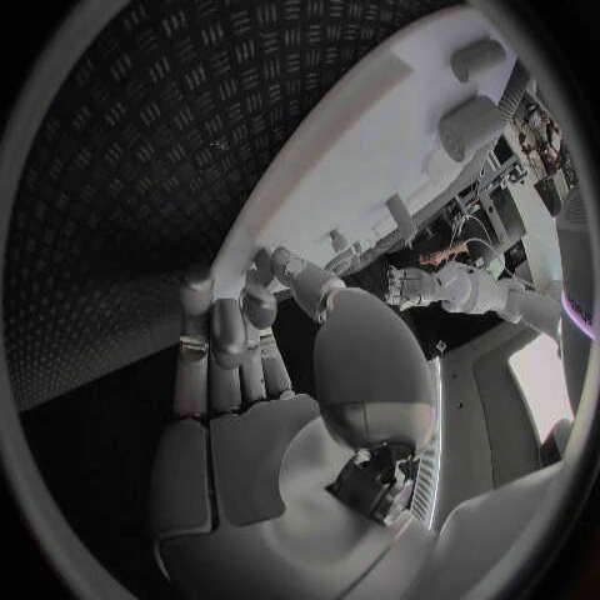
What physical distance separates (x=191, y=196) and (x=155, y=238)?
0.028 m

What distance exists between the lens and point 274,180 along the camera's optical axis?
0.077 metres

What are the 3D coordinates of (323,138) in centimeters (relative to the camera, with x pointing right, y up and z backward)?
(1.2, 5.6, -6.0)

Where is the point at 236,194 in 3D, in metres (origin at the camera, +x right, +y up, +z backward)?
(-0.032, 0.045, -0.081)

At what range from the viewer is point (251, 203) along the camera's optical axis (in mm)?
87

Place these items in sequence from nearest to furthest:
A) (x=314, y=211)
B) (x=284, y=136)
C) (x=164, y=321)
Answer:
(x=284, y=136)
(x=314, y=211)
(x=164, y=321)

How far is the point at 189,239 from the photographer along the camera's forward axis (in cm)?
8.6

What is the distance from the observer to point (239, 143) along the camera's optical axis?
0.058m

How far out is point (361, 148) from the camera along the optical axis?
0.219 ft

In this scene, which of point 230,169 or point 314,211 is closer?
point 230,169

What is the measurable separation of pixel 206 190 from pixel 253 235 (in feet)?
0.107

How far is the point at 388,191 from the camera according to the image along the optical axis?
12.6 cm

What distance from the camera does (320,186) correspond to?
0.079 meters

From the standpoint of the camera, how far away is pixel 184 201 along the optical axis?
0.213ft

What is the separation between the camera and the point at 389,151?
0.078 metres

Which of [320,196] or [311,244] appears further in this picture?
[311,244]

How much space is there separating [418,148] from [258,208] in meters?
0.133

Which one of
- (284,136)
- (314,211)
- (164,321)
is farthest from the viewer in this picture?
(164,321)

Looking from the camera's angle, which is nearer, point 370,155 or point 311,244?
point 370,155

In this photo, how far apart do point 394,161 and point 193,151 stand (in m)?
0.121

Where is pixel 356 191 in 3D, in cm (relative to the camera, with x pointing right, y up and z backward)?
(4.2, 5.9, -10.1)

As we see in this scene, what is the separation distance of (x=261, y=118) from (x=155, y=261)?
0.285ft

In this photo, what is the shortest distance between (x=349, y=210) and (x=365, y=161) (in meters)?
0.045
